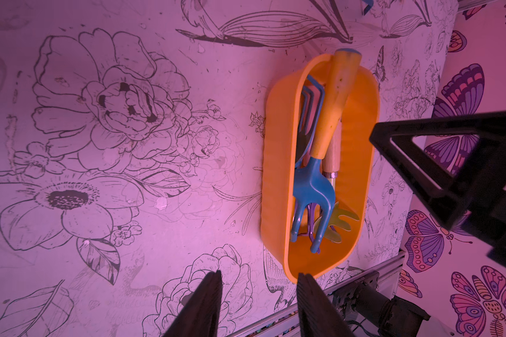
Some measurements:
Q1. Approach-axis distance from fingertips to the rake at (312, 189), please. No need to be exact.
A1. 136 mm

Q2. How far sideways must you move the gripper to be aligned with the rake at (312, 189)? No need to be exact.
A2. right by 61 mm

